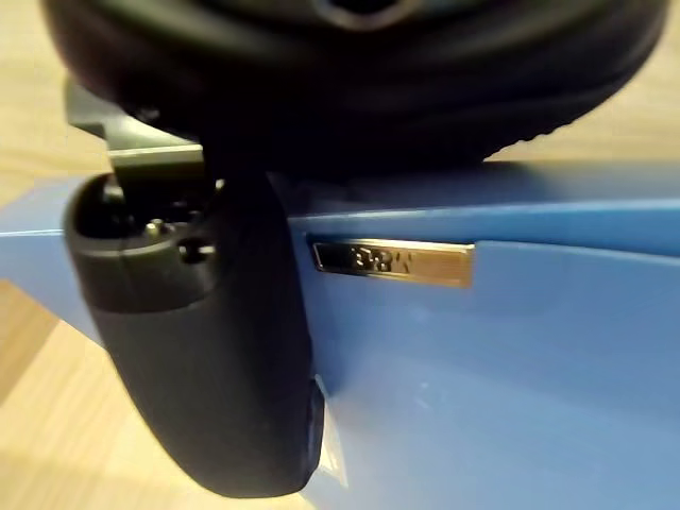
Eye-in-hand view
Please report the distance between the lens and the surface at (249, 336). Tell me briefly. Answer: Depth: 6cm.
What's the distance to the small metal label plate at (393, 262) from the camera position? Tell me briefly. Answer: Depth: 6cm.
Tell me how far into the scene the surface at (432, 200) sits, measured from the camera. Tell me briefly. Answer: It's 6cm away.
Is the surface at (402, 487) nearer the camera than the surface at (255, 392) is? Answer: no
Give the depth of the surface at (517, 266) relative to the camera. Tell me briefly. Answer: Around 6cm.
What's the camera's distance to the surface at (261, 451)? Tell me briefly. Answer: The camera is 7cm from the surface at (261, 451).
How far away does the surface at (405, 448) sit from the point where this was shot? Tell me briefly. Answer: Approximately 10cm.
